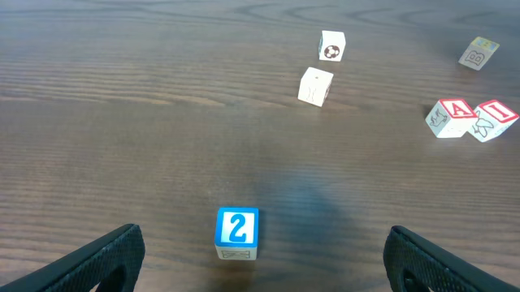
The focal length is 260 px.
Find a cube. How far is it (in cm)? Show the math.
Position in the image: (452, 117)
Endpoints: (435, 133), (466, 102)
Size in the image = √((466 - 435)² + (133 - 102)²) = 44 px
True size ≈ 4.4 cm
Distance = focal length · true size / size in the image = 260 · 4.4 / 44 = 26.0 cm
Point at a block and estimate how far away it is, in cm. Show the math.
Position in the image: (237, 218)
Endpoints: (235, 259), (237, 207)
Size in the image = √((237 - 235)² + (259 - 207)²) = 52 px
True size ≈ 3.8 cm
Distance = focal length · true size / size in the image = 260 · 3.8 / 52 = 19.0 cm
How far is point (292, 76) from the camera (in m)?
0.35
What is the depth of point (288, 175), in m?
0.25
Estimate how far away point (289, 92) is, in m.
0.33
